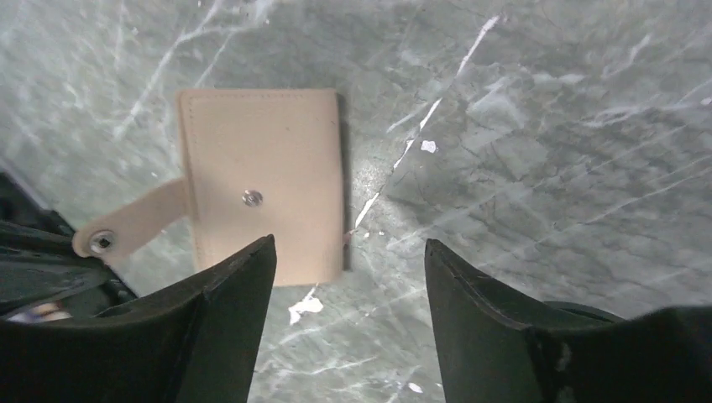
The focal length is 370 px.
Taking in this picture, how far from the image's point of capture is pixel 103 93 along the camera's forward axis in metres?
0.274

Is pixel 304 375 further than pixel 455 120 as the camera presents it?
Yes

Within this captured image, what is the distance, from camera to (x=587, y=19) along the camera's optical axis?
142 millimetres

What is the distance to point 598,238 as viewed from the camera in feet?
0.517

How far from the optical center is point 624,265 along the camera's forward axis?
0.510ft

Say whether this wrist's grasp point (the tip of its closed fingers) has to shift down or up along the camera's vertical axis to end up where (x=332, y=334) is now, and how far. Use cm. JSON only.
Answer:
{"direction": "down", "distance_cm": 6.7}

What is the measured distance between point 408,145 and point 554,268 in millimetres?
90

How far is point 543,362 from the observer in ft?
0.169

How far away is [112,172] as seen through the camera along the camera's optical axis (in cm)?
29.1

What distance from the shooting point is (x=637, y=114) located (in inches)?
5.60

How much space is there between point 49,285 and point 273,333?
0.469ft

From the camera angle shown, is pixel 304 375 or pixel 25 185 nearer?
pixel 304 375

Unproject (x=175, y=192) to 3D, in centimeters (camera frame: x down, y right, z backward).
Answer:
(-0.4, -9.1, -17.8)

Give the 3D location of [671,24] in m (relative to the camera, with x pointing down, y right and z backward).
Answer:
(-0.064, 0.113, -0.132)

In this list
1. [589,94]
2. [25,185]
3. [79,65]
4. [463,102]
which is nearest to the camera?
[589,94]

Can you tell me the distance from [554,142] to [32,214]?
0.445m

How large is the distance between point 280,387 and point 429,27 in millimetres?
254

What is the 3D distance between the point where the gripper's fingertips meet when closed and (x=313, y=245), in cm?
5.4

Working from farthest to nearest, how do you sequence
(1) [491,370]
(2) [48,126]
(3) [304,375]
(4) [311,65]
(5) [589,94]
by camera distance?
(2) [48,126], (3) [304,375], (4) [311,65], (5) [589,94], (1) [491,370]

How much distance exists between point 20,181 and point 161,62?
24.6cm

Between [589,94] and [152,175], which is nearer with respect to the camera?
[589,94]

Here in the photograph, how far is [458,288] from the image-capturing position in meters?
0.095

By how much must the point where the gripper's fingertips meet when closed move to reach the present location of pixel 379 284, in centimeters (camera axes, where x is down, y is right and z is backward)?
(3.0, 1.5, -6.0)

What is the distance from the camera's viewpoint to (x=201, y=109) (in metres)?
0.166

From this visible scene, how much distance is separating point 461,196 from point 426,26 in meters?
0.081

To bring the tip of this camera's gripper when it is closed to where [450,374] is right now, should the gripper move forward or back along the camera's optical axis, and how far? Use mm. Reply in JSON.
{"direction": "back", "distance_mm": 44}

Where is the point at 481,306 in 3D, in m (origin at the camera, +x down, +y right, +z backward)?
(0.023, 0.026, -0.080)
